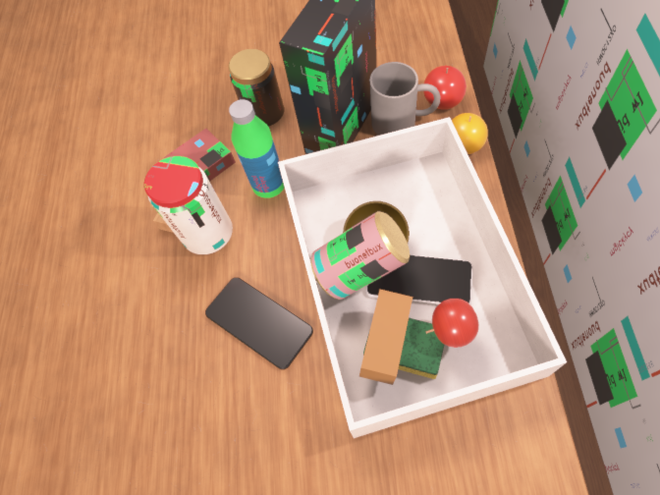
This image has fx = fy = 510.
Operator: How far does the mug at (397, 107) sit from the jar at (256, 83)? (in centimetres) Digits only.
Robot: 21.4
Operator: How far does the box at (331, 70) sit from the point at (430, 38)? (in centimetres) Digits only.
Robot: 36.2
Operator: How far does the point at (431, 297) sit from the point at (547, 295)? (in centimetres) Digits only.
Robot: 78.8
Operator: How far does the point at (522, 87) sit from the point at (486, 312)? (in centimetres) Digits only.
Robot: 93.3
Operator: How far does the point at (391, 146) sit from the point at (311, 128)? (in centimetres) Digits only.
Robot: 12.1
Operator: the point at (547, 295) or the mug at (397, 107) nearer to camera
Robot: mug at (397, 107)
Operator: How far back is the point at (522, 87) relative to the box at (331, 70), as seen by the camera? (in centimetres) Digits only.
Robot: 73.1
